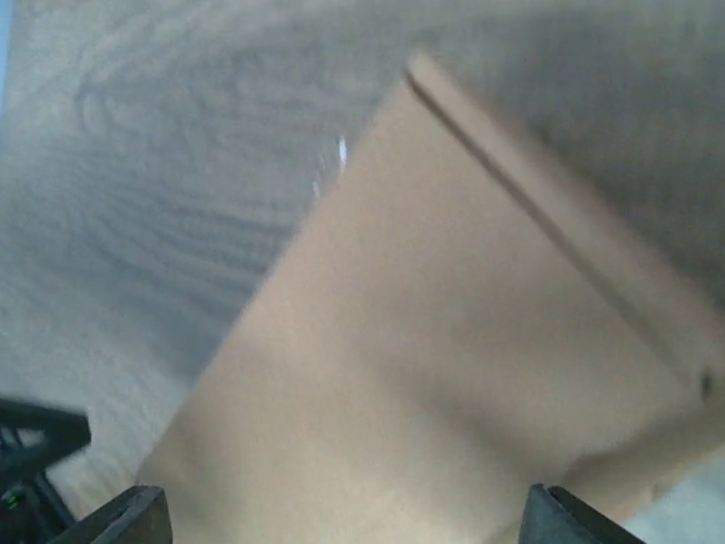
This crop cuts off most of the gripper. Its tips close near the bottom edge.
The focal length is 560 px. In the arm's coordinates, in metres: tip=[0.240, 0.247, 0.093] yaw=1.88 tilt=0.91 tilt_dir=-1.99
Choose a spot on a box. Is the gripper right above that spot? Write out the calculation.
Box: at (461, 339)
Where the gripper would land: (441, 495)
Gap right in the picture ≈ 0.006 m
Gap up in the picture ≈ 0.032 m
Picture right, in the arm's axes = (cos(yaw), sin(yaw)) = (cos(1.88), sin(1.88)) = (-0.304, 0.953)
Picture up, in the arm's axes = (-sin(yaw), cos(yaw)) = (-0.953, -0.304)
Move = gap right * picture right + gap up * picture up = 0.006 * (-0.304, 0.953) + 0.032 * (-0.953, -0.304) = (-0.032, -0.004) m
Goal = tip + move = (0.240, 0.247) + (-0.032, -0.004) = (0.208, 0.243) m
Distance to move = sqrt((-0.032)^2 + (-0.004)^2) = 0.032 m
Lined up (within 0.02 m)? 0.032 >= 0.02, so no
